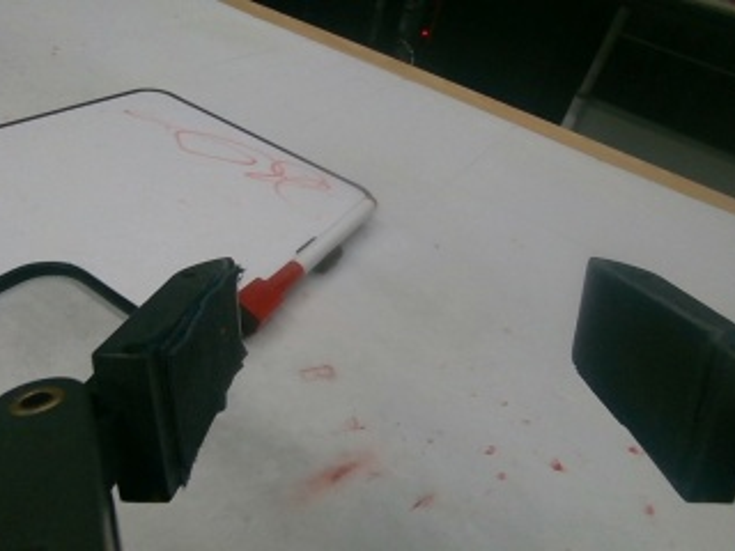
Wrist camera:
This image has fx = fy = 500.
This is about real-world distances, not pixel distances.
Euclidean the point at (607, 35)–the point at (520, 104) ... 0.35 metres.
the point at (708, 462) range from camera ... 0.07 metres.
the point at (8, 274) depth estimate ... 0.21 metres.
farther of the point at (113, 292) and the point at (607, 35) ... The point at (607, 35).
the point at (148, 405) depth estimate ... 0.07 metres.
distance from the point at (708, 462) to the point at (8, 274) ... 0.25 metres.
